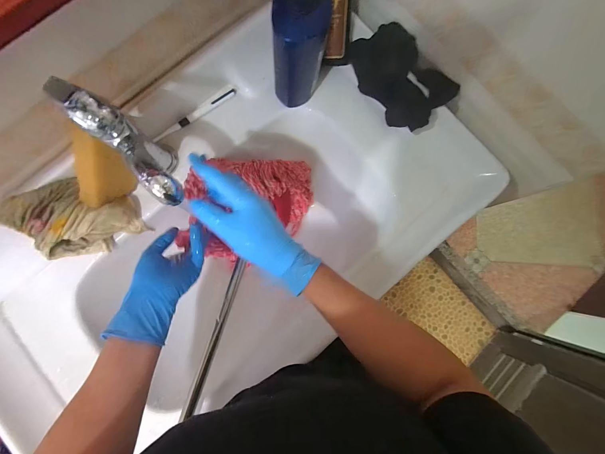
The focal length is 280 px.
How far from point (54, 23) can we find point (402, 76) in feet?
1.516

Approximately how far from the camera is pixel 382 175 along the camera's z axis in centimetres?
50.1

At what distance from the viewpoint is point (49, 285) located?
1.550ft

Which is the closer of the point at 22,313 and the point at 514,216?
the point at 22,313

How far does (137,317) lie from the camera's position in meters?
0.336

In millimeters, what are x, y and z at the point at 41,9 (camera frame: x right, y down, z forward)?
(-174, -145, 186)

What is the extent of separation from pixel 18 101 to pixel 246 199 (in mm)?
296

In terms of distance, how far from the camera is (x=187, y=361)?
1.659 feet

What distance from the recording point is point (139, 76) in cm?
39.9

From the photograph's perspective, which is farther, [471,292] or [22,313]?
[471,292]

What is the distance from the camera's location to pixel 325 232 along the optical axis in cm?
52.8

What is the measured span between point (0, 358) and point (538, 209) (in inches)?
67.65

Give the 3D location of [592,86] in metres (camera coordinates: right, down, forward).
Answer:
(0.386, -0.186, 0.371)

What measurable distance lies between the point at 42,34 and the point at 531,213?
1.600 meters

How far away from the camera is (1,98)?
1.032 feet

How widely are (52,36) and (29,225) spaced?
25.8cm

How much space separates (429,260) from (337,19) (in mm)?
1087

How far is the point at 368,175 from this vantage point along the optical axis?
0.515 meters

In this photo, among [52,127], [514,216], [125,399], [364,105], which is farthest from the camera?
[514,216]

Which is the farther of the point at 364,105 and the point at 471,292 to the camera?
the point at 471,292

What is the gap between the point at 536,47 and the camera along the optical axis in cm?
34.3

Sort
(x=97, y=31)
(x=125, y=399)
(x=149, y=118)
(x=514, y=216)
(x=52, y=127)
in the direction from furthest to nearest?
(x=514, y=216)
(x=149, y=118)
(x=52, y=127)
(x=97, y=31)
(x=125, y=399)

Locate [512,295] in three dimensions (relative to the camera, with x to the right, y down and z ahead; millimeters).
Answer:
(916, 297, 1215)
